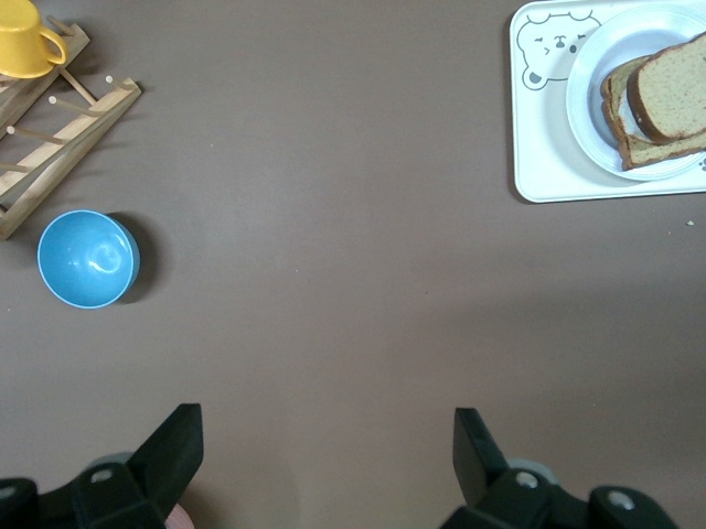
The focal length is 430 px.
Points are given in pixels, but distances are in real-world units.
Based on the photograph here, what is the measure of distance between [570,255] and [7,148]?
0.830m

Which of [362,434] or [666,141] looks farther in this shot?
[362,434]

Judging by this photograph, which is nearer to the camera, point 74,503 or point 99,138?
point 74,503

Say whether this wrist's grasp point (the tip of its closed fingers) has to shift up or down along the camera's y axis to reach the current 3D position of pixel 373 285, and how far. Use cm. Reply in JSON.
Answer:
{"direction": "up", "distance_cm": 3.8}

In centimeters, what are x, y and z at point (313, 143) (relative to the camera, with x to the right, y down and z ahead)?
(-6.0, -17.8, 60.5)

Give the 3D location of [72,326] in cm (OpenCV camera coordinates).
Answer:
(-43.0, 8.7, 64.1)

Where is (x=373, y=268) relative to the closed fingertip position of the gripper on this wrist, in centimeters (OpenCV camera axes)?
(3.5, -6.4, 45.5)

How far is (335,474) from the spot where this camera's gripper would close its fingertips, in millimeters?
549

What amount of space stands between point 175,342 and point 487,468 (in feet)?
2.000

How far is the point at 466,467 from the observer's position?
134 millimetres

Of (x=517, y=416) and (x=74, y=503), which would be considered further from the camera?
(x=517, y=416)

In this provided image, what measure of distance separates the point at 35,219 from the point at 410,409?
62.3 centimetres

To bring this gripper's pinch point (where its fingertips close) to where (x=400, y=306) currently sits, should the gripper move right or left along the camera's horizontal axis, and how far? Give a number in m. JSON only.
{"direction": "right", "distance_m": 0.075}

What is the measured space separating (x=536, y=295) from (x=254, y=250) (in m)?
0.414

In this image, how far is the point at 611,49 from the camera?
57.5 cm

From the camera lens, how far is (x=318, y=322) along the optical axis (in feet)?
2.065

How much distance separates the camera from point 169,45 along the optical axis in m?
0.597

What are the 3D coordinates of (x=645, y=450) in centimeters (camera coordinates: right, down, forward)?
(43.3, 27.1, 63.3)

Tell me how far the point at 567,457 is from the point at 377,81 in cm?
62.0

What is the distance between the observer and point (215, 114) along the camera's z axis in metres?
0.604

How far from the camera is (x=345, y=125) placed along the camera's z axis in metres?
0.601

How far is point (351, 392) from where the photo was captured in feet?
2.095

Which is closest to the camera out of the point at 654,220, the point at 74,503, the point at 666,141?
the point at 74,503

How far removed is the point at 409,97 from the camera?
1.953 ft

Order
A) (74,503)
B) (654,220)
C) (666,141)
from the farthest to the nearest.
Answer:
(654,220) → (666,141) → (74,503)

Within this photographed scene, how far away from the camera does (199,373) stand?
2.107 feet

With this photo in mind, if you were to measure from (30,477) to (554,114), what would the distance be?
0.959 metres
